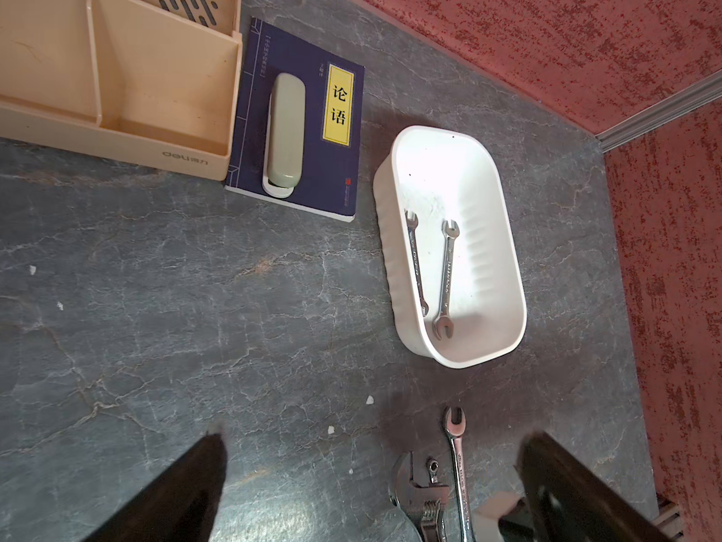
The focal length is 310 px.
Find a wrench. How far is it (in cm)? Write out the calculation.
Pixel: (442, 325)
Endpoints: (443, 331), (449, 220)
Size in pixels = sqrt((449 - 443)^2 + (331 - 220)^2) = 111 px
True size ≈ 14.3 cm
Distance = focal length * true size / size in pixels = 310 * 14.3 / 111 = 39.9 cm
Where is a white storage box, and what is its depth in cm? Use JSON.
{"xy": [436, 178], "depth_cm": 42.5}
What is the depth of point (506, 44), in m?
0.52
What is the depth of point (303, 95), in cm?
29.6
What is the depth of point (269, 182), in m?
0.29
